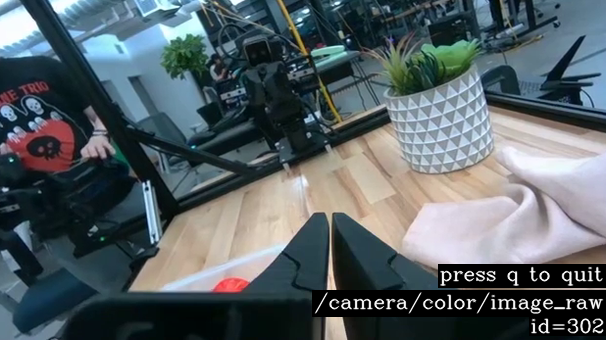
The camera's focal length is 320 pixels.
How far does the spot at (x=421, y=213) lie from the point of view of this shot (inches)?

14.6

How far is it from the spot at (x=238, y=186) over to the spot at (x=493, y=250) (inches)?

23.5

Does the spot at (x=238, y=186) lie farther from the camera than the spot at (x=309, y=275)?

yes

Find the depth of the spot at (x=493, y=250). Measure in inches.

10.6

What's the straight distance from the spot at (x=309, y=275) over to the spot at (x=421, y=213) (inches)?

13.3

